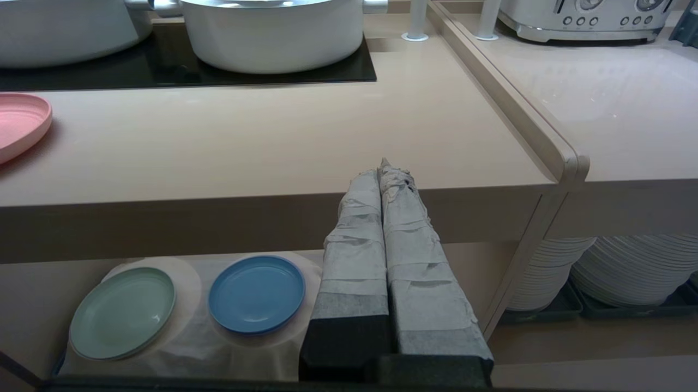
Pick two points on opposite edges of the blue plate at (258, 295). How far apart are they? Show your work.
Physical size ~ 19.2 cm
Endpoints: (209, 295), (304, 295)
Size in pixels = 304 - 209 = 95 px
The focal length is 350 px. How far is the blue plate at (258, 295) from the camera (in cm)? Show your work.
Depth = focal length * physical size / size in pixels = 350 * 19.2 / 95 = 70.7 cm
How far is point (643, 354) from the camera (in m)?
0.715
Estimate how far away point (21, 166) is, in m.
0.394
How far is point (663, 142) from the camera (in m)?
0.433
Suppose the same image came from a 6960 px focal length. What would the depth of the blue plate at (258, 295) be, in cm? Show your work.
Depth = focal length * physical size / size in pixels = 6960 * 19.2 / 95 = 1406.7 cm
